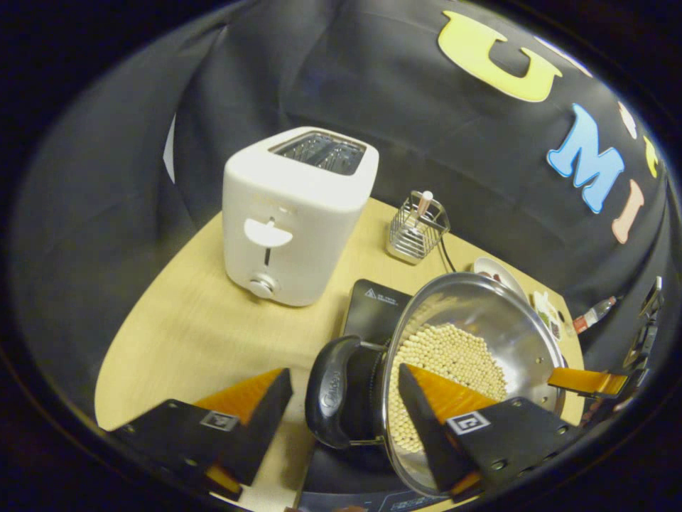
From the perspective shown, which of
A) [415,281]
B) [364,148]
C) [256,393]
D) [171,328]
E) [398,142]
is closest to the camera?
[256,393]

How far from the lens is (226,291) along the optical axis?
24.6cm

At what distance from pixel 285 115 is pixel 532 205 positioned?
69.1 cm

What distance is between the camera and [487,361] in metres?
0.23

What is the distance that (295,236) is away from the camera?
0.16 metres

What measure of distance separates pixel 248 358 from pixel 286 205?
0.18m

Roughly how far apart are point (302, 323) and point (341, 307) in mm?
58

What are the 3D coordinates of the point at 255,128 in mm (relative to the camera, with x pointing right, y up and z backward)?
(-200, 337, -423)

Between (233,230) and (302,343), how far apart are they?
0.505 ft

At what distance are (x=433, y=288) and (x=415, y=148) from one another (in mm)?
402

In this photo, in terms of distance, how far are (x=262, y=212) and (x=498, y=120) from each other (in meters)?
0.55

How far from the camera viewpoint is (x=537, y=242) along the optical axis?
20.68 inches

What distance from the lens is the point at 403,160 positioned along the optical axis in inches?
18.20

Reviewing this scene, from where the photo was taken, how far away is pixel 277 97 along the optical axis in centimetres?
37.6

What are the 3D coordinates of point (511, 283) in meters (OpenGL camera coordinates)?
(0.441, -0.077, -0.466)

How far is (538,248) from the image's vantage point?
537 millimetres

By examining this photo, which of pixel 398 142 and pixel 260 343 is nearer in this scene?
pixel 260 343

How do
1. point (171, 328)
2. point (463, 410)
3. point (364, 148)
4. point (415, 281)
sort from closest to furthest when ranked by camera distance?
point (463, 410) < point (171, 328) < point (364, 148) < point (415, 281)

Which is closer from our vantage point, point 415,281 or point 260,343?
point 260,343

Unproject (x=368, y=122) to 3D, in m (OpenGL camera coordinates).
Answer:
(0.056, 0.326, -0.409)

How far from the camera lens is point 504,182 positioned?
0.44m

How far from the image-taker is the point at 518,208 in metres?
0.47

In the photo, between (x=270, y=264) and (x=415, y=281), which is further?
(x=415, y=281)
